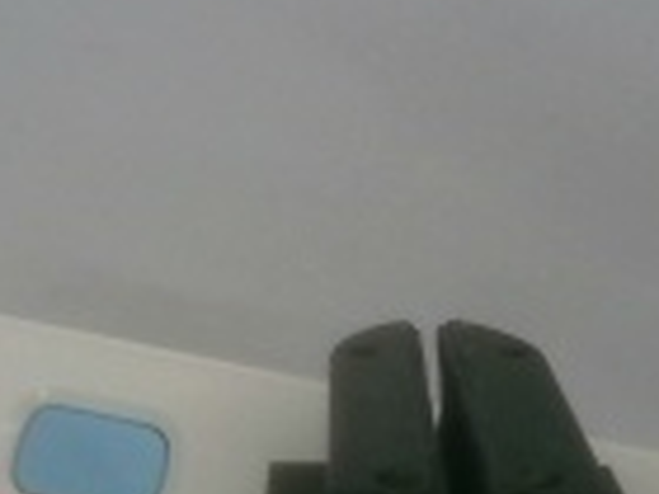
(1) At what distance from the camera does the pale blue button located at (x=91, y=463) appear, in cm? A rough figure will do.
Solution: Approx. 12 centimeters
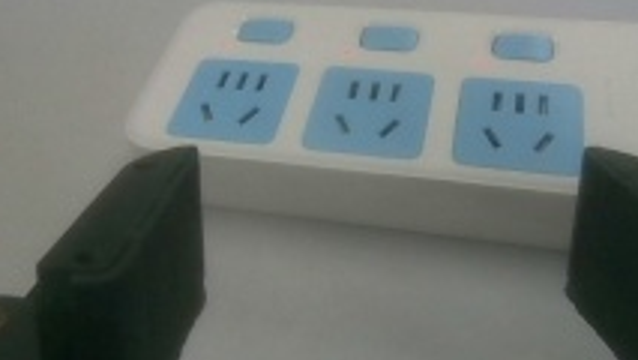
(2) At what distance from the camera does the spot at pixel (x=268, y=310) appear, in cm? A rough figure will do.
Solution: Approx. 19 centimeters
